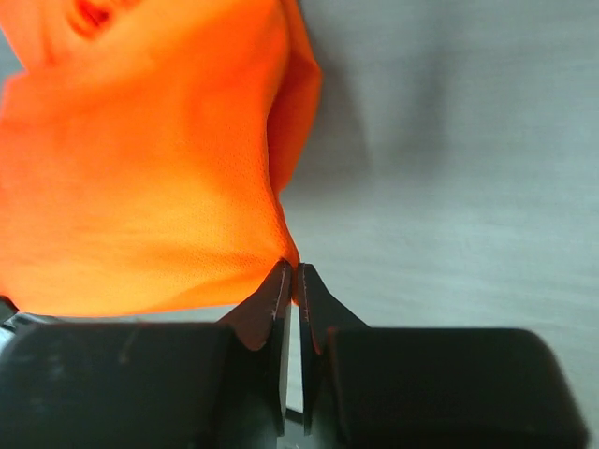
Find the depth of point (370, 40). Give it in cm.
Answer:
16.3 centimeters
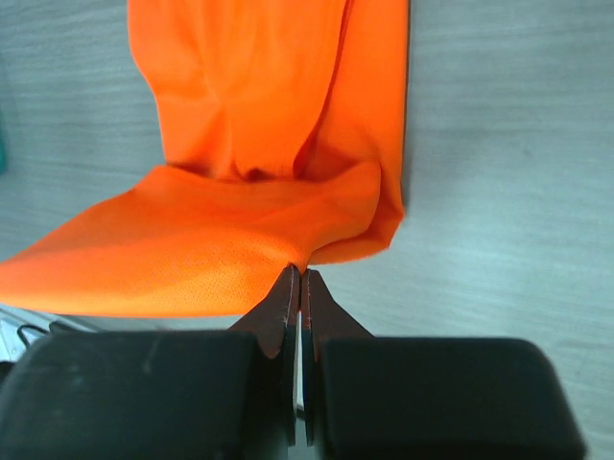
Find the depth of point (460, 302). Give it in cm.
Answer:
27.3 centimeters
